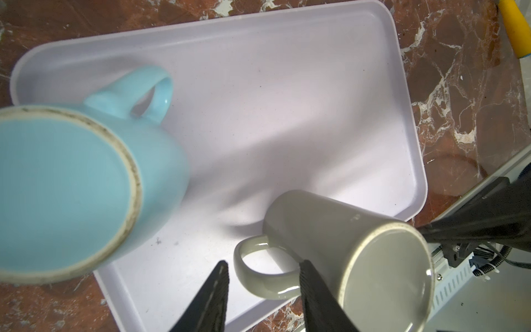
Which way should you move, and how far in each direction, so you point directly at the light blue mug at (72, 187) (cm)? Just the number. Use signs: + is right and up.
[-6.8, +5.1]

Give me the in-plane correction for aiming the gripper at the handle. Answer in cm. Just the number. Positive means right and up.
[-0.3, -2.8]

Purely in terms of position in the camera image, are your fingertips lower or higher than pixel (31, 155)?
lower

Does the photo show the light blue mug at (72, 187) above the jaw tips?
yes

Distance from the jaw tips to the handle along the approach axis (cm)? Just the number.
1.5

